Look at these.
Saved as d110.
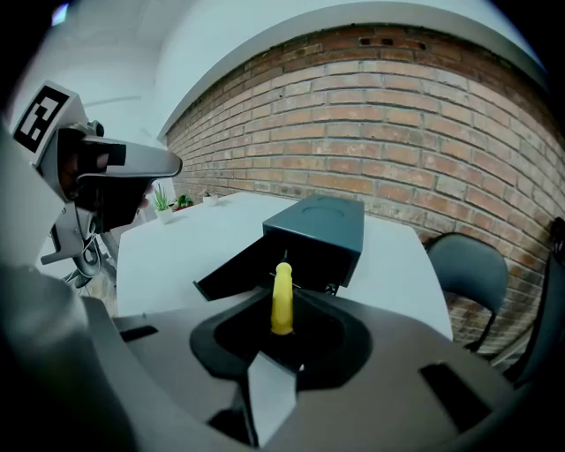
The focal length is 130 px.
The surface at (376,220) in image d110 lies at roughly 38 centimeters from the camera.
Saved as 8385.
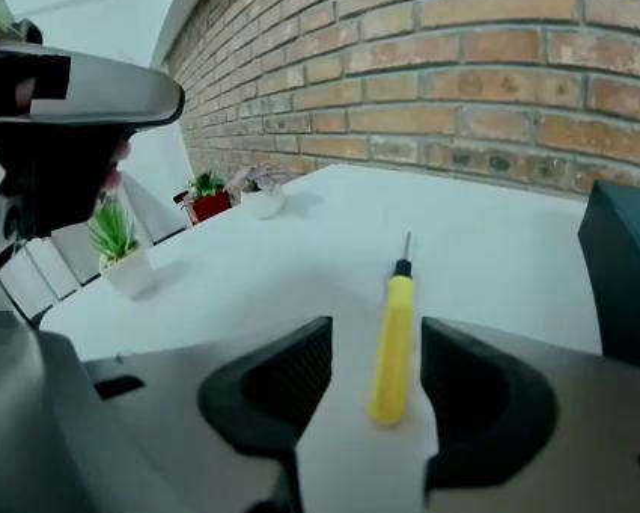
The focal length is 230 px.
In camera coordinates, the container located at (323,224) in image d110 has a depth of 20 centimeters.
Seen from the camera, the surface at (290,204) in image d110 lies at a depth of 51 centimeters.
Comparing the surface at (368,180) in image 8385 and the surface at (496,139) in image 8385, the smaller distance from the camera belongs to the surface at (496,139) in image 8385.
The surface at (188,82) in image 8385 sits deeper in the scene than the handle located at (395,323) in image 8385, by 86 centimeters.
